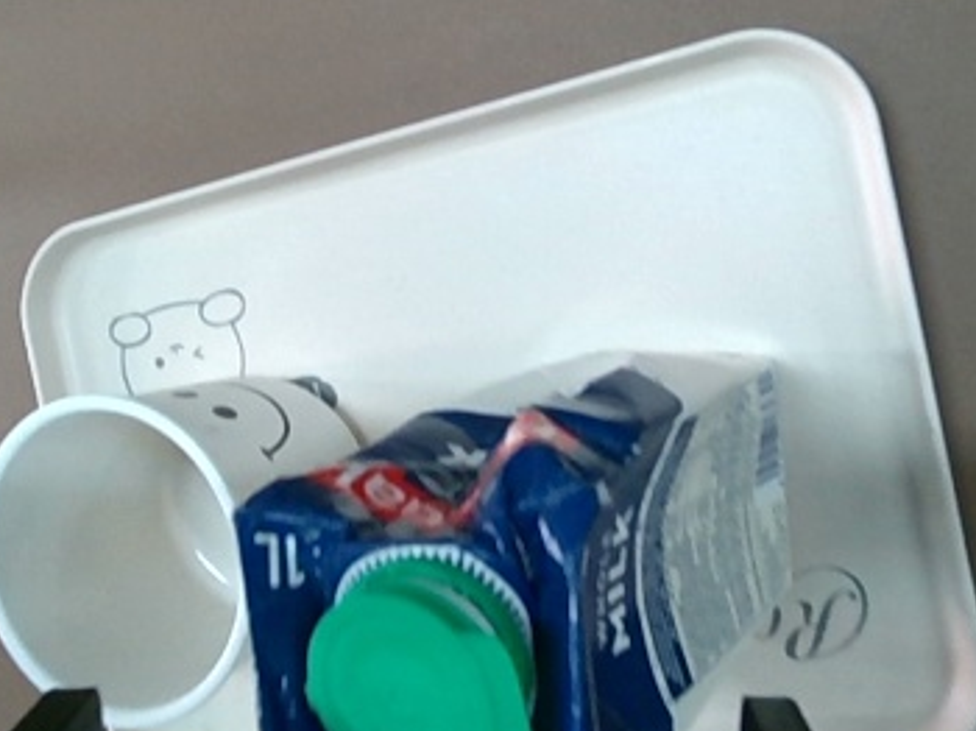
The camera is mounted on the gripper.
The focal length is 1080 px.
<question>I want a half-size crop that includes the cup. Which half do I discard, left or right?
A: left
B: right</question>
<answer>B</answer>
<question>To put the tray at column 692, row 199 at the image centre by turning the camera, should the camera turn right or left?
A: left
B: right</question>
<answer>B</answer>
